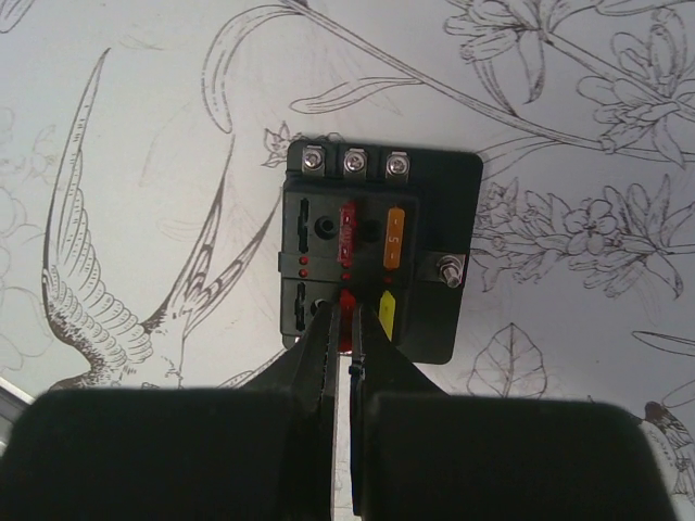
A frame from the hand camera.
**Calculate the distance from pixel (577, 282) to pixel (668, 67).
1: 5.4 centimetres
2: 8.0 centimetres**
2

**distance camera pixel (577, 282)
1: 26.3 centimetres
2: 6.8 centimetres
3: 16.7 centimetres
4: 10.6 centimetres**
3

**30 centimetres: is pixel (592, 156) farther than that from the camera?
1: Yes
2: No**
2

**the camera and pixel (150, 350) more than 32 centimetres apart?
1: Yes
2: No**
2

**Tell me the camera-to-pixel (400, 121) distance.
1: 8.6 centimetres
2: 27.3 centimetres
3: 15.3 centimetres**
3

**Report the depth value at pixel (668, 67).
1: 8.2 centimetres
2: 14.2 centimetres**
2

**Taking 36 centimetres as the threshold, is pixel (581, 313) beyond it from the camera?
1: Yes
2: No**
2

